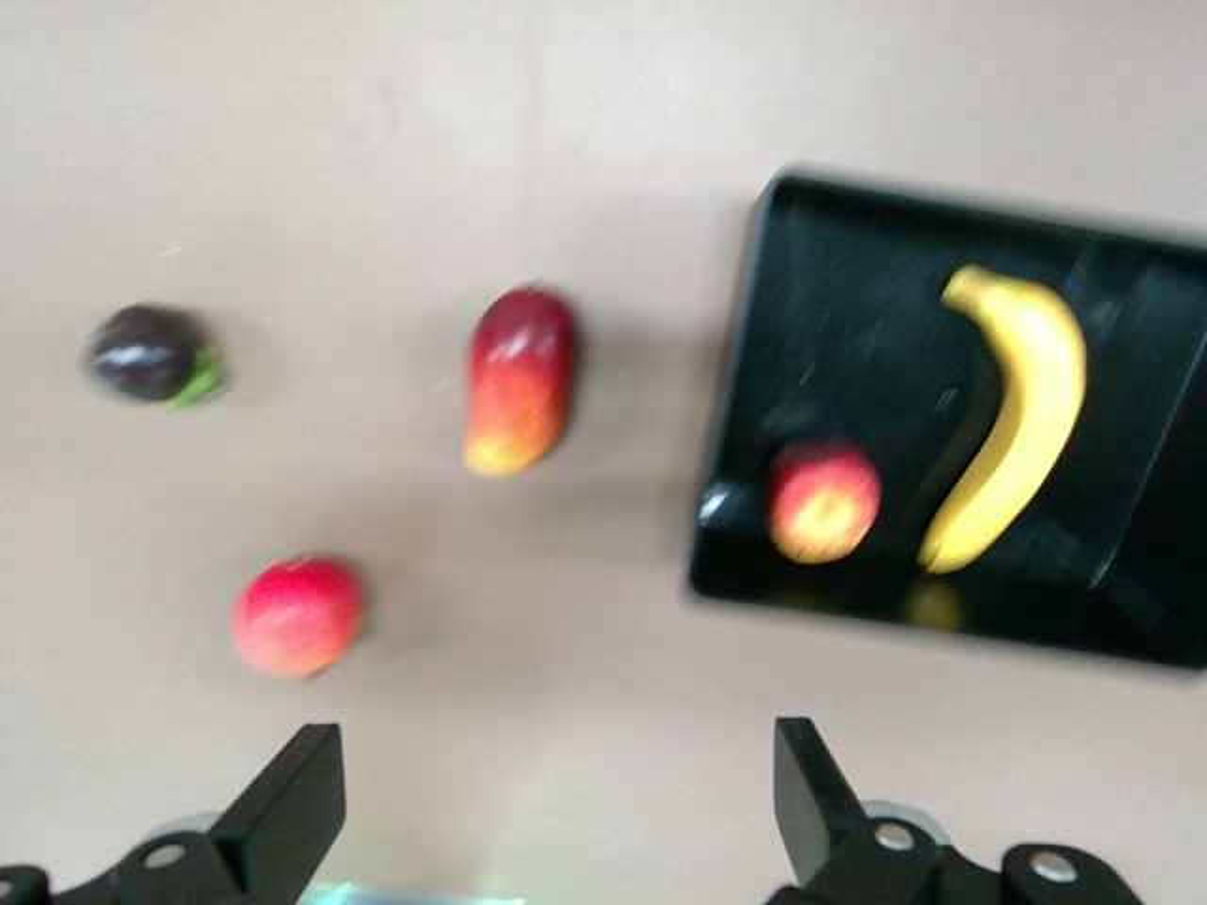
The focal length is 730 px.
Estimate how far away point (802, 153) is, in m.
0.435
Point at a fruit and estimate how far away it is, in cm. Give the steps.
Position in the image: (521, 349)
Edge pixels: (517, 470), (525, 289)
Size in pixels = sqrt((525 - 517)**2 + (470 - 289)**2) = 181 px
Actual size ~ 11.5 cm
Distance from the camera = focal length * actual size / size in pixels = 730 * 11.5 / 181 = 46.4 cm
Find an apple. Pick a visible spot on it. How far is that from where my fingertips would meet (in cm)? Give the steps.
Where the fingertips would meet: at (563, 737), depth ~ 16.4 cm
Apple: at (823, 510), depth ~ 44.8 cm
Forward = object depth - fingertip depth = 44.8 - 16.4 = 28.4 cm
Right of the fingertips ~ 14.1 cm
Down from the fingertips ~ -3.2 cm
Total distance = sqrt(forward**2 + right**2 + down**2) = sqrt(28.4**2 + 14.1**2 + (-3.2)**2) = 31.9 cm
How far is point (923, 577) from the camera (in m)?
0.499
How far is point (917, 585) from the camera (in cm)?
48.7
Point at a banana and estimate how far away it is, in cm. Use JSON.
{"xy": [1028, 325], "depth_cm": 42.1}
